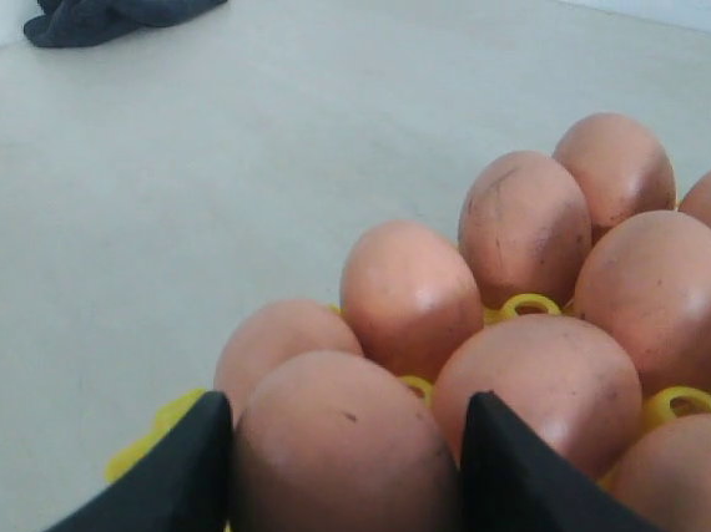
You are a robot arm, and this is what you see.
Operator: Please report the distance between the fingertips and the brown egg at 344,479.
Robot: 2.7 cm
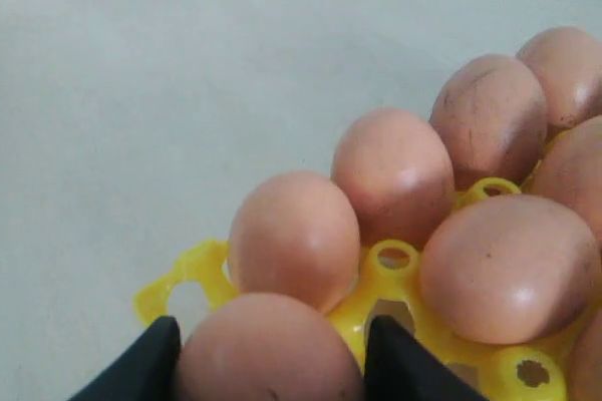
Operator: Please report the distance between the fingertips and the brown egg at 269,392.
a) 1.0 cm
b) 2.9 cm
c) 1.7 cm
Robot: b
